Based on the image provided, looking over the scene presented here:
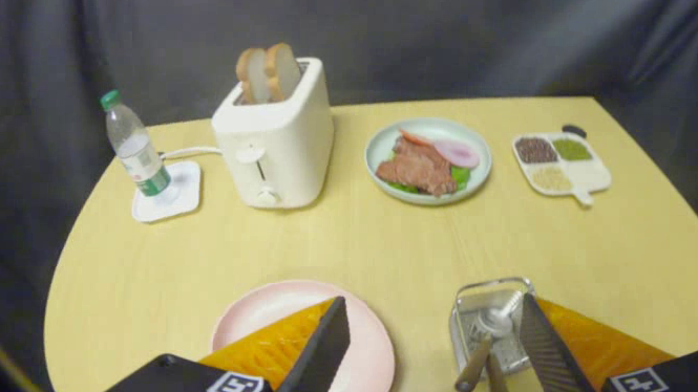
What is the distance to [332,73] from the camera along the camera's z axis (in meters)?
0.745

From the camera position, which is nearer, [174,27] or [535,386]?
[535,386]

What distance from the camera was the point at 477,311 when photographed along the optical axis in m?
0.332

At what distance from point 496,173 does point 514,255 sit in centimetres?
17.9

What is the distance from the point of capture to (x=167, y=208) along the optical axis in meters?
0.523

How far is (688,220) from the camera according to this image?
0.376 m

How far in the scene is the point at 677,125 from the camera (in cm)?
66.1

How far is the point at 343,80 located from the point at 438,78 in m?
0.221

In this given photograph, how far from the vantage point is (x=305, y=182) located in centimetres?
47.5

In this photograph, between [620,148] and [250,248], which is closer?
[250,248]

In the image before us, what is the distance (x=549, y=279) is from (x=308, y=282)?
0.980 ft

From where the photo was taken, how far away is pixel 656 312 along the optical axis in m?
0.288

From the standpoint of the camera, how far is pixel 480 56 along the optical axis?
2.225 ft

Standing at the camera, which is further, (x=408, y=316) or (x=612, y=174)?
(x=612, y=174)

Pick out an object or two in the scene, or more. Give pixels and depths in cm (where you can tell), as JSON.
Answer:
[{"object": "wire cutlery holder", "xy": [479, 325]}, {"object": "water bottle", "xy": [132, 147]}, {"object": "pink plate", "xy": [366, 351], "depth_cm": 33.2}, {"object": "divided tray", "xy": [563, 165], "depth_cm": 49.7}, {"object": "counter", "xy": [414, 241], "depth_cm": 44.7}, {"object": "toaster", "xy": [274, 142], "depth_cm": 40.8}]

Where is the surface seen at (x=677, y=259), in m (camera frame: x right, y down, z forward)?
(0.479, 0.129, 0.333)

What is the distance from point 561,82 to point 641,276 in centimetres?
60.6

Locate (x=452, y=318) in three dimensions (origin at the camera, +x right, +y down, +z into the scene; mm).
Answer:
(97, 144, 318)
